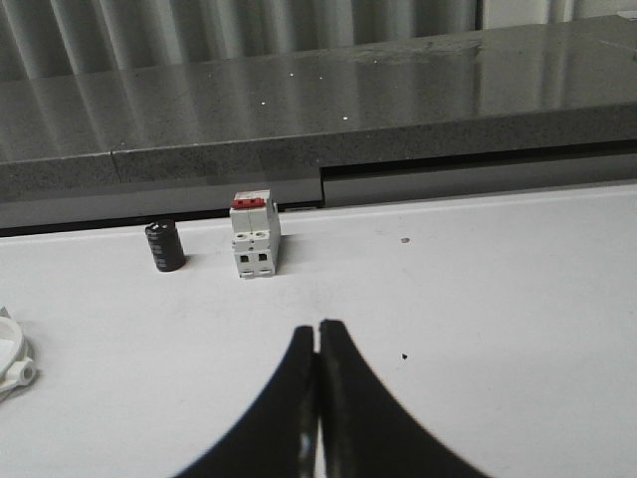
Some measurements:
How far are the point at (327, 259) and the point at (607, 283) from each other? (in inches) ~9.5 inches
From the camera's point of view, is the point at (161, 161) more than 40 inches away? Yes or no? no
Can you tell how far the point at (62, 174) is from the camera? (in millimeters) 571 millimeters.
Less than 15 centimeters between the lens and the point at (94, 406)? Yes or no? no
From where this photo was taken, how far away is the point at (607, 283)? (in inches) About 16.0 inches from the camera.
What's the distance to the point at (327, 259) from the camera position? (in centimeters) Approximately 48.4 centimeters.
